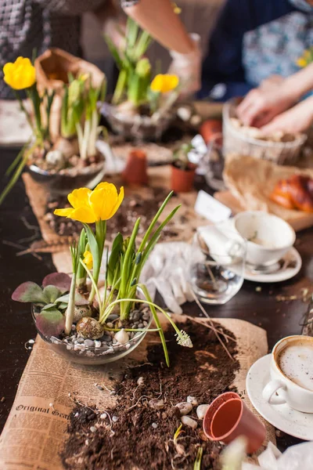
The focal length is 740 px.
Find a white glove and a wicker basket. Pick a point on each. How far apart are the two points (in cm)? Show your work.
White glove: at (188, 67), depth ≈ 192.1 cm
Wicker basket: at (257, 144), depth ≈ 171.3 cm
Offset across the image ≈ 26.8 cm
Depth offset = 192.1 - 171.3 = 20.8 cm
Straight-line distance = sqrt(offset across the image^2 + depth offset^2) = sqrt(26.8^2 + 20.8^2) = 33.9 cm
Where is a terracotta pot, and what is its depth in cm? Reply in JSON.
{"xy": [233, 421], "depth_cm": 112.9}
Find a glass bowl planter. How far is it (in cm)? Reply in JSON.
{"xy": [91, 351], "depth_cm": 118.1}
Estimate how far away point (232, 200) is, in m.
1.64
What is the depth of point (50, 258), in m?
1.43
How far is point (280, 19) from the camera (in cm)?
229.5
